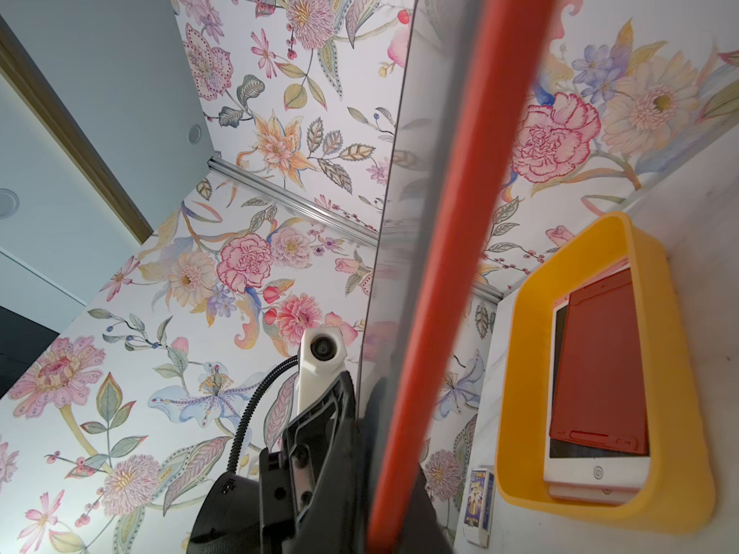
hey which is further back, pixel (729, 168) or pixel (219, 241)
Options: pixel (219, 241) | pixel (729, 168)
pixel (219, 241)
what depth is pixel (505, 388) at
Options: 0.211 m | 0.497 m | 0.763 m | 0.324 m
0.497 m
Which lies at a shorter distance from the camera: pixel (307, 143) or pixel (318, 244)?
Options: pixel (318, 244) | pixel (307, 143)
pixel (307, 143)
Which is nearest the camera out of pixel (696, 334) and pixel (545, 298)?
Options: pixel (696, 334) | pixel (545, 298)
pixel (696, 334)
